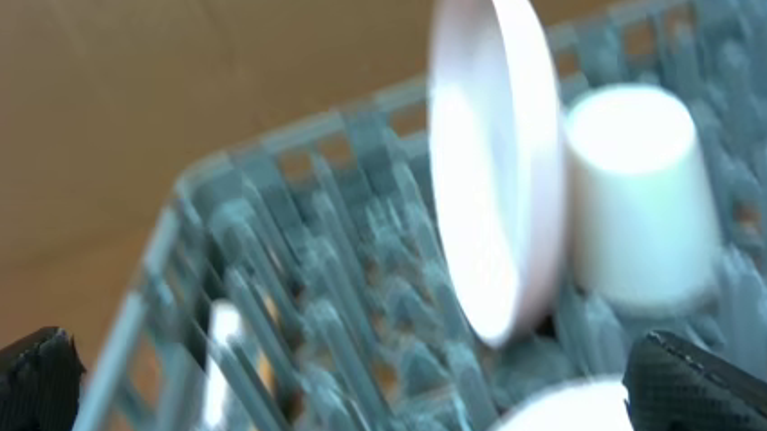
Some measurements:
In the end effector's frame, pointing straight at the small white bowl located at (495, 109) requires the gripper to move down.
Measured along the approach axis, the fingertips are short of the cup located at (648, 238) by 151 millimeters.
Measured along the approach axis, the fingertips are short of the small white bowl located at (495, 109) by 232 millimeters.
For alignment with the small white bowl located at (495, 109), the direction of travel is right.
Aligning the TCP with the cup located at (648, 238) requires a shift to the right.
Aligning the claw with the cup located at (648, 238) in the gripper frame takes 133 millimeters to the right and 77 millimeters down.
